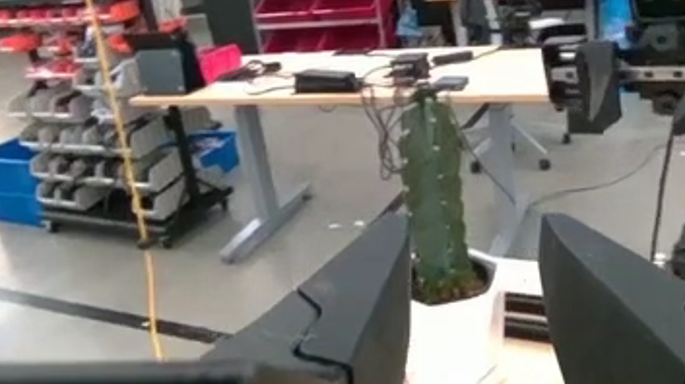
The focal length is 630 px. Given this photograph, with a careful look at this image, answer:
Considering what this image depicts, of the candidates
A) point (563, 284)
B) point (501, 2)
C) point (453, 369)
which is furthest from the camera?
point (501, 2)

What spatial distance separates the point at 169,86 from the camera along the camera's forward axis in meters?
2.727

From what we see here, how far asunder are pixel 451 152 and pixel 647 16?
26.5 cm

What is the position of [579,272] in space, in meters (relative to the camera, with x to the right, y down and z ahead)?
(0.032, 0.011, 0.083)

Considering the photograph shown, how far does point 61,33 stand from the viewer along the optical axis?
301.7 cm

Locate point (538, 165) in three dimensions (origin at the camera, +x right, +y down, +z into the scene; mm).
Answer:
(1058, -140, 3282)

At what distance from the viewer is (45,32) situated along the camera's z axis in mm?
3095

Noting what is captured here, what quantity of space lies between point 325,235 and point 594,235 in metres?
3.002

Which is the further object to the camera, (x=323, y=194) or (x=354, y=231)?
(x=323, y=194)

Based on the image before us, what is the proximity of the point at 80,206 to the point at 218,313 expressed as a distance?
3.894 ft

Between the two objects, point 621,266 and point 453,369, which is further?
point 453,369

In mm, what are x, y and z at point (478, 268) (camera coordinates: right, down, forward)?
(165, 92, 752)

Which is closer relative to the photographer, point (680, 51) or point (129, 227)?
point (680, 51)

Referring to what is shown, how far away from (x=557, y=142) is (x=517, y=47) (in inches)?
41.87

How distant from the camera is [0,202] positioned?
11.874 feet

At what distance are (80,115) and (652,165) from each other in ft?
9.232

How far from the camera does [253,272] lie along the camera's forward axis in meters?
2.882

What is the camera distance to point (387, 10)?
5.197 metres

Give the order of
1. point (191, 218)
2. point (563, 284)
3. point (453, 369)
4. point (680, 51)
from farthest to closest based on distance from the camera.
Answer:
point (191, 218), point (453, 369), point (680, 51), point (563, 284)

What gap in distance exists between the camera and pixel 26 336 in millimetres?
2672

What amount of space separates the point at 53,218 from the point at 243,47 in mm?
2999

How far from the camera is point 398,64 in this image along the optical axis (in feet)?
8.048

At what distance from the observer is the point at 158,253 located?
10.423 feet
